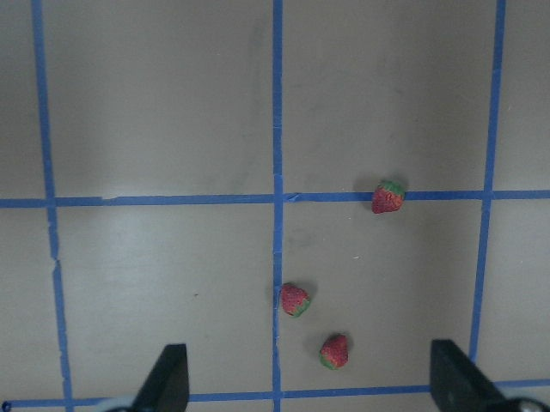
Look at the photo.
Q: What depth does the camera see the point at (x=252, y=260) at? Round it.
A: 45 centimeters.
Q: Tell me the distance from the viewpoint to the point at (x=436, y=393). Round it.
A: 14 centimeters.
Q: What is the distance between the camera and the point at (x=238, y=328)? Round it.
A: 46 centimeters.
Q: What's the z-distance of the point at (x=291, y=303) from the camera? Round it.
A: 43 centimeters.
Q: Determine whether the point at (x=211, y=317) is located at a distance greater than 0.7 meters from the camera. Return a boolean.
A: False
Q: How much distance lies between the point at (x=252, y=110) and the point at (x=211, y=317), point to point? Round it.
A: 24 centimeters.
